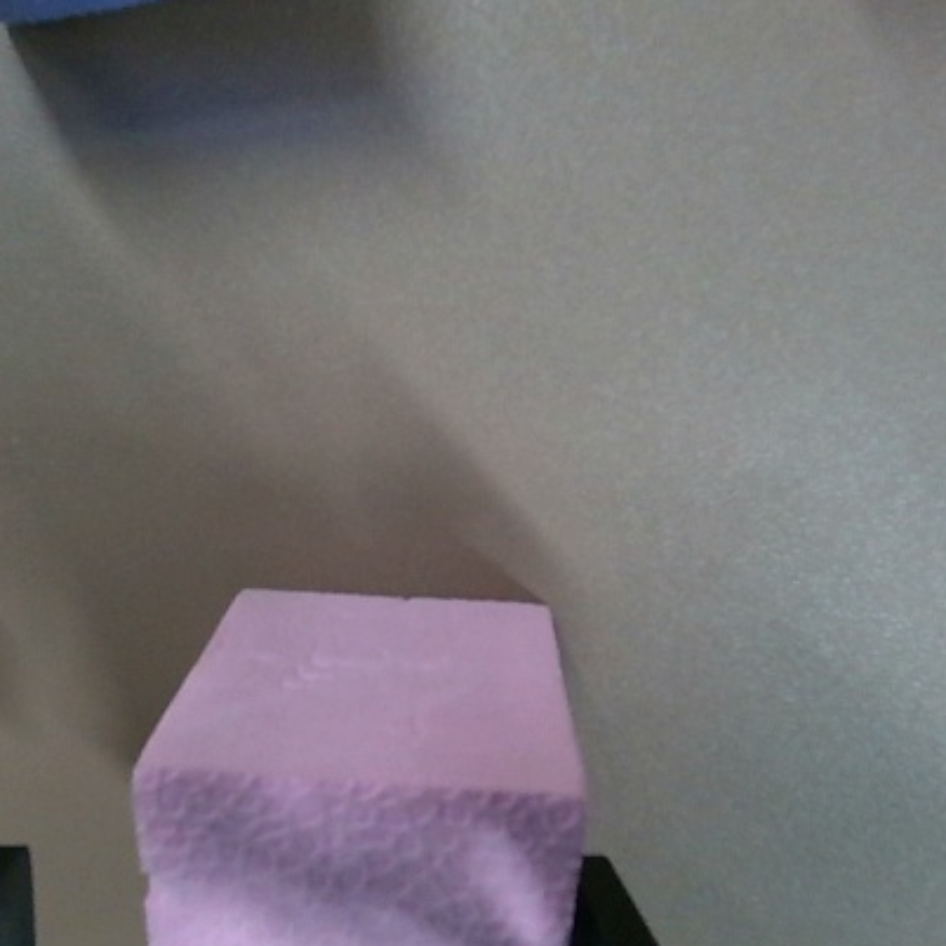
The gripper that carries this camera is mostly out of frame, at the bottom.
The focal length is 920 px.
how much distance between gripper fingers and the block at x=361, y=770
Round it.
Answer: 6 cm
